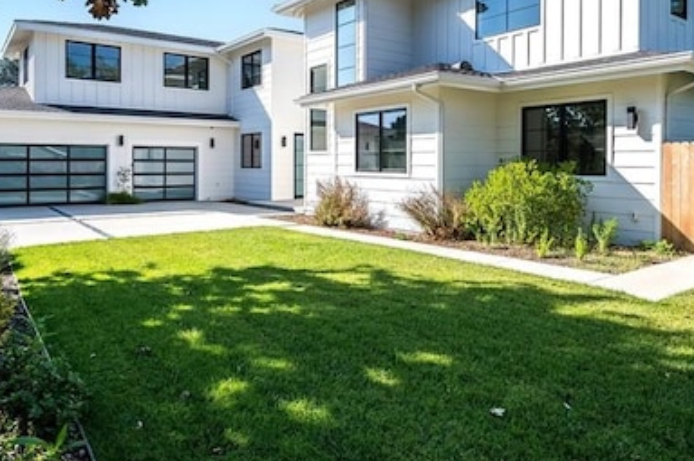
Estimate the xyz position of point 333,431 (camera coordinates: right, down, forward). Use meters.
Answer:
(-0.06, 1.07, 3.13)

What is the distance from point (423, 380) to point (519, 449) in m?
0.97

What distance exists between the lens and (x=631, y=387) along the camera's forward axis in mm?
3578

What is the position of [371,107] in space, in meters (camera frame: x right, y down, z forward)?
(0.57, -2.81, 12.35)

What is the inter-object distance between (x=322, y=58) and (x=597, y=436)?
13.3 m

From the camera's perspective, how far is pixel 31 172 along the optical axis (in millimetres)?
17677

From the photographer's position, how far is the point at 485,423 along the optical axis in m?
3.15

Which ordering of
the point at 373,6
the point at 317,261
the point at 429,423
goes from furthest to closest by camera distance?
the point at 373,6, the point at 317,261, the point at 429,423

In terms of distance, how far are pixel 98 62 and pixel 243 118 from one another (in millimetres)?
5037

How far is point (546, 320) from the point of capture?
504 cm

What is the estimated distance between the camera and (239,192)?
20432 millimetres

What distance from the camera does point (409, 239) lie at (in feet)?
34.2

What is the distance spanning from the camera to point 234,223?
13.0m

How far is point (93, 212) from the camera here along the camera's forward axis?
15719mm

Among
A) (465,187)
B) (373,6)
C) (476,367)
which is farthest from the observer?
(373,6)

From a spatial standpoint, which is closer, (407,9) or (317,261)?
(317,261)

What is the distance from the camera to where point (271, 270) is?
7522 mm

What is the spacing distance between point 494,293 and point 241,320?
2.71 metres

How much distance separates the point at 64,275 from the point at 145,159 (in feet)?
40.9

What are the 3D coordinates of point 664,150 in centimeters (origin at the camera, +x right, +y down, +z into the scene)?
(513, -129, 858)

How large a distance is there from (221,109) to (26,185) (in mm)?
6903

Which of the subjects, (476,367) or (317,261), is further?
(317,261)

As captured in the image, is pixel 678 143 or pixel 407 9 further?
pixel 407 9
